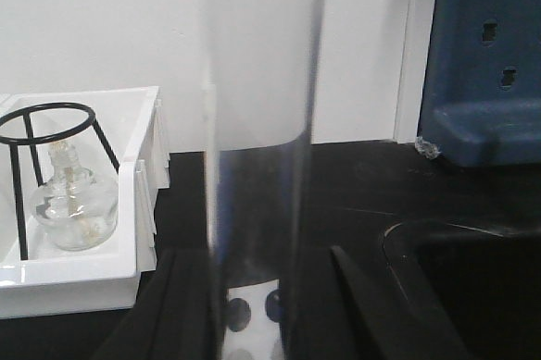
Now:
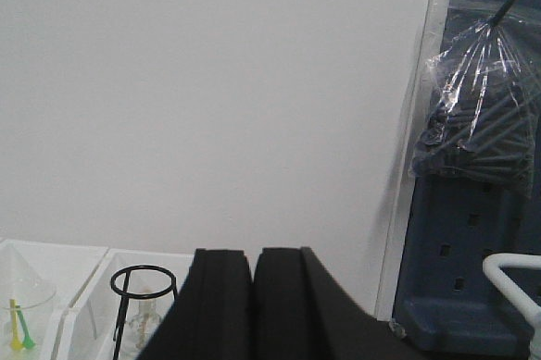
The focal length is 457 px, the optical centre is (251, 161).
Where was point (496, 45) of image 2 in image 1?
out of view
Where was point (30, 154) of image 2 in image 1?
out of view
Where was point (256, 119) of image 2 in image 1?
out of view
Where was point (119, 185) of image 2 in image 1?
[9, 4]
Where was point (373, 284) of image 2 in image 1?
[390, 98]
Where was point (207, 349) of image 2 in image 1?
on the gripper
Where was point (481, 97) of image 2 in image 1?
out of view
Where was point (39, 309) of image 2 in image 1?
out of view
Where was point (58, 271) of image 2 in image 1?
out of view
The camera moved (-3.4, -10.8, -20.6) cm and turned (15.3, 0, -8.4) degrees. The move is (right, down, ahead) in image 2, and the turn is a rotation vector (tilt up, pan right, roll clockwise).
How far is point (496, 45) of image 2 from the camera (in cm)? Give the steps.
In image 1: out of view, so can't triangulate
Depth: about 65.6 cm
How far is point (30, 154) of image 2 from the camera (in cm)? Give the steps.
In image 1: out of view, so can't triangulate
Depth: about 72.9 cm
